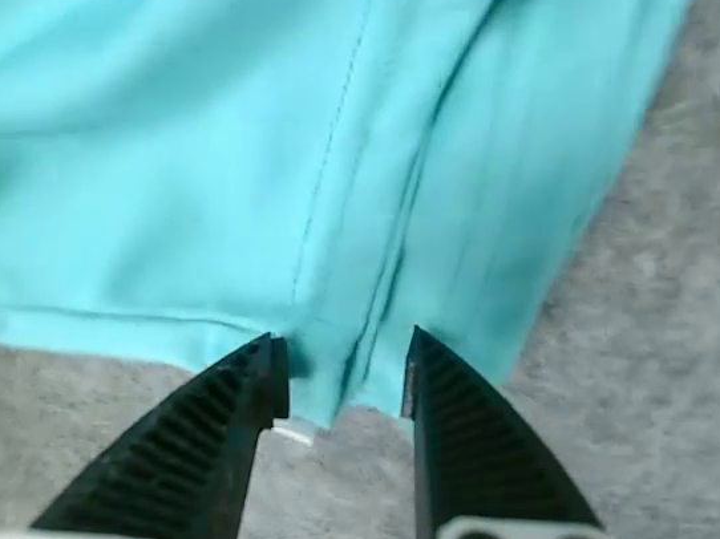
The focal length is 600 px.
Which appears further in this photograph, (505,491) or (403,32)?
(403,32)

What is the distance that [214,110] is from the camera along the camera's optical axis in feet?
0.44

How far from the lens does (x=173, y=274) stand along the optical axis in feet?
0.49

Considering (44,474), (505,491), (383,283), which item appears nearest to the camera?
(505,491)

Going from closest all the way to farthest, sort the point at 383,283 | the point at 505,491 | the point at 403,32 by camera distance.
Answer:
the point at 505,491 → the point at 403,32 → the point at 383,283

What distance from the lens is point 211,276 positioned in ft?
0.49

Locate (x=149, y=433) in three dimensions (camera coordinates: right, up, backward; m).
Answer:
(-0.035, -0.027, -0.098)

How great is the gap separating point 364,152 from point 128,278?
0.07 m

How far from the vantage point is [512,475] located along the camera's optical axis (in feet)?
0.30

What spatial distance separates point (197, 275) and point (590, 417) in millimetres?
121

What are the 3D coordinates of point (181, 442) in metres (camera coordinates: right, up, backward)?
(-0.029, -0.028, -0.097)

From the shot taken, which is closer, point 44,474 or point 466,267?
point 466,267

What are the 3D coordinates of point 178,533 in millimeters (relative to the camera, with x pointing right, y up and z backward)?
(-24, -35, -80)

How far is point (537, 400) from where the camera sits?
0.588ft

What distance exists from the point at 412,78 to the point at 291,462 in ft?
0.41

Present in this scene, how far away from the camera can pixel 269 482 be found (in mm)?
196

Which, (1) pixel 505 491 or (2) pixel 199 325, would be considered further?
(2) pixel 199 325

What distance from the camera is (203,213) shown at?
143 millimetres

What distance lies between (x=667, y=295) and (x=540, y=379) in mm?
40

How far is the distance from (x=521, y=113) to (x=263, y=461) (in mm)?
130

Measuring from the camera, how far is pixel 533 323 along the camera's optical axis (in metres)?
0.16

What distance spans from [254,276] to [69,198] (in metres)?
0.05

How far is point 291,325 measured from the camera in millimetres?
153
